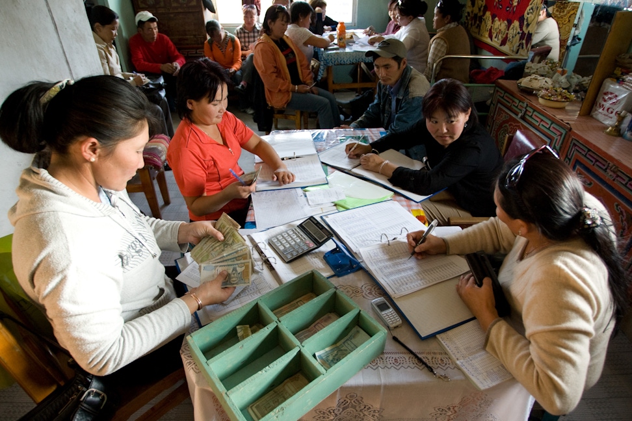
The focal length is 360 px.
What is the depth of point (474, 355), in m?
0.917
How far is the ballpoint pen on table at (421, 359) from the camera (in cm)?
89.8
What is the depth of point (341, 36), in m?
4.455
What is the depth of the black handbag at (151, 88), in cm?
362.1
